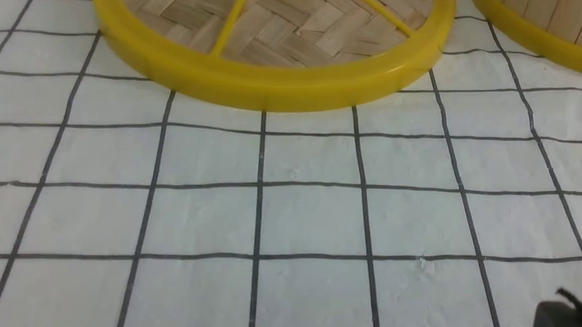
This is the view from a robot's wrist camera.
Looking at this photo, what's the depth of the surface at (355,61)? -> 33.1 centimeters
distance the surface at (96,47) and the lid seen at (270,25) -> 9.9 centimeters
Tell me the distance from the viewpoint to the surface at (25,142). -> 29.4 centimeters
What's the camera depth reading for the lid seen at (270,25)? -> 33.6 centimeters
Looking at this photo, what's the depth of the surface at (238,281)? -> 24.2 centimeters
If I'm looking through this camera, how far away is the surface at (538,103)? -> 33.6 centimeters
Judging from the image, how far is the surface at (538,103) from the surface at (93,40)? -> 25.4 centimeters
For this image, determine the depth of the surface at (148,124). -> 30.7 centimeters
